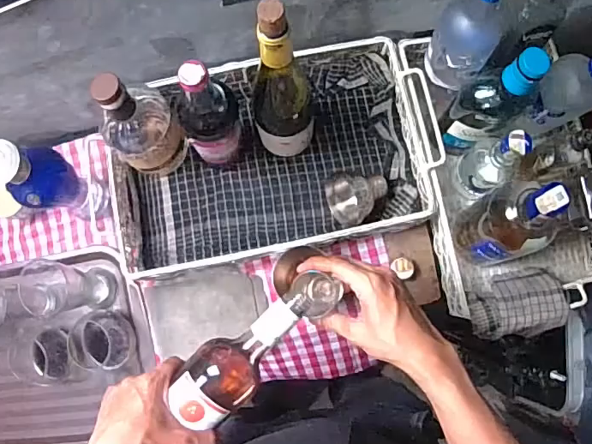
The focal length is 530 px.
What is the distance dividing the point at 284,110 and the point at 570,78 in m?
0.328

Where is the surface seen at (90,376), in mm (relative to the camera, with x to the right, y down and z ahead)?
(-313, 236, 741)

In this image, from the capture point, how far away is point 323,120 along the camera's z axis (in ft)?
2.446

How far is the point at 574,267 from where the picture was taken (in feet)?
2.352

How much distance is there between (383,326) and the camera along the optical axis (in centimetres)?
48.0

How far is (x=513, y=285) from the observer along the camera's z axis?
2.123 feet

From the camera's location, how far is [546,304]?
0.625m

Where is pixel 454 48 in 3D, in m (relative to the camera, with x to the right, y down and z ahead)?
(0.184, -0.201, 0.571)

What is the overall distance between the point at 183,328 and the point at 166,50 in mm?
372

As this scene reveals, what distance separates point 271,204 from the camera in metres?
0.735

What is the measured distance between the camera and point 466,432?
1.446 feet

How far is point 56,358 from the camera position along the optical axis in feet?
2.416

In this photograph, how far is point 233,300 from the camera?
2.345ft

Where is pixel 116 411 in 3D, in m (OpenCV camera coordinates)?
(-0.173, 0.183, 0.466)
